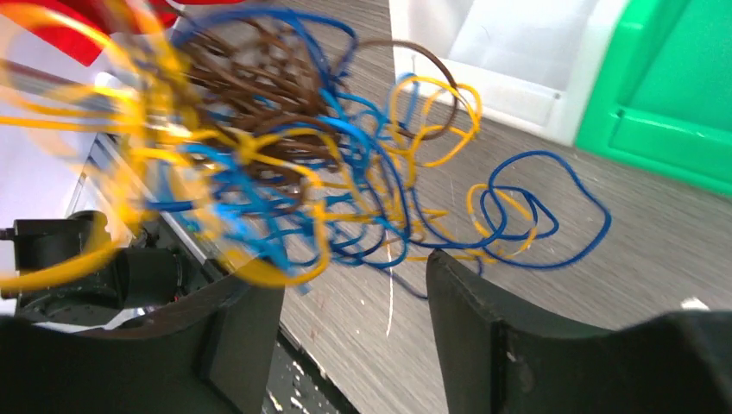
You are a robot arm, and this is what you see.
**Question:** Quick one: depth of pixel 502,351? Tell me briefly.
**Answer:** The depth is 6.8 cm.

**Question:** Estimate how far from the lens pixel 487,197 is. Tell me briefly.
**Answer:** Roughly 24.8 cm from the viewpoint.

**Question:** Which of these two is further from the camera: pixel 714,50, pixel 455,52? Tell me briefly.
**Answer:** The farther one is pixel 455,52.

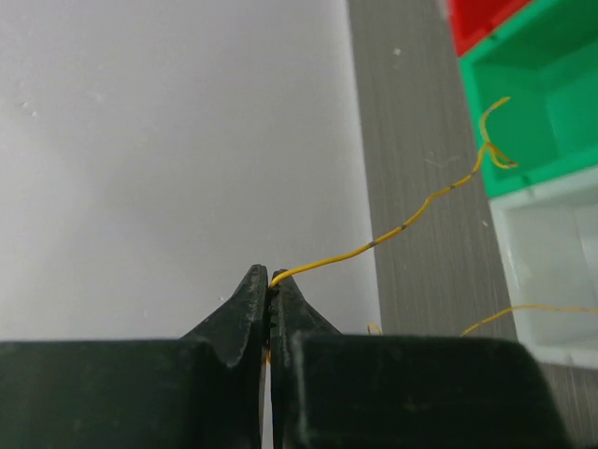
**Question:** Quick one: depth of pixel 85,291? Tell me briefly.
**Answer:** The depth is 49.4 cm.

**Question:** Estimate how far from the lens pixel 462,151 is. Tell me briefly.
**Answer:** Roughly 44.9 cm from the viewpoint.

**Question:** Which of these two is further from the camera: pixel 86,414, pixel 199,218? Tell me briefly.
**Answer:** The farther one is pixel 199,218.

